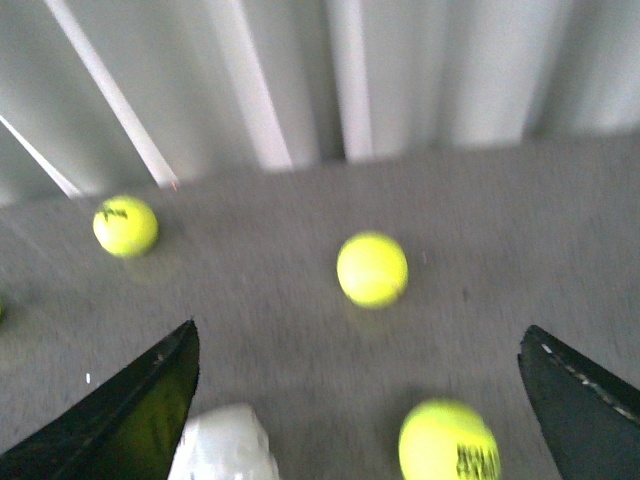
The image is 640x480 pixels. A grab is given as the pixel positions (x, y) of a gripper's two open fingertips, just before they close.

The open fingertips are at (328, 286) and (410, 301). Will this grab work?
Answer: No

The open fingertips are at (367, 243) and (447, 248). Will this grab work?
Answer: No

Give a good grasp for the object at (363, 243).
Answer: [[328, 278], [418, 270]]

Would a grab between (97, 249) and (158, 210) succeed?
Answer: Yes

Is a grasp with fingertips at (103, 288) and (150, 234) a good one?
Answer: No

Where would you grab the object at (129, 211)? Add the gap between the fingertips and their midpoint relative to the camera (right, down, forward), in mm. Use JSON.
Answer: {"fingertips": [[92, 240], [162, 214]], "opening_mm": 88, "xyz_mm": [-236, -22, 485]}

